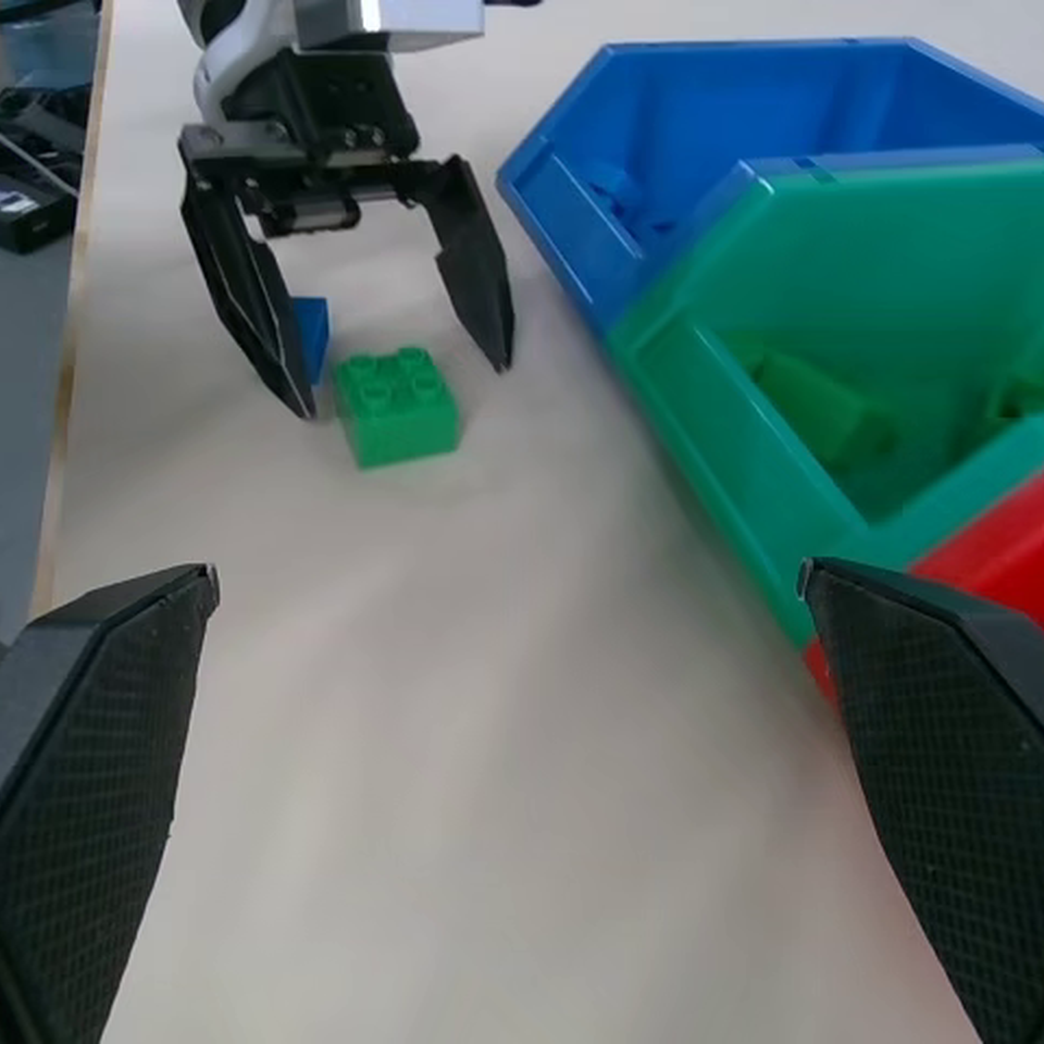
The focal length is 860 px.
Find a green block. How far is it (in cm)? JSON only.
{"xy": [394, 403], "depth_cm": 25.9}
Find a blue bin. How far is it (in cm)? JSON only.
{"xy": [655, 140], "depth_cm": 33.7}
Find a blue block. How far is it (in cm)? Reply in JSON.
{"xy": [314, 309], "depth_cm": 28.2}
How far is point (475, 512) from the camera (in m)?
0.254
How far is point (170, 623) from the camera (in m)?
0.085
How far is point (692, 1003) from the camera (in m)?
0.163
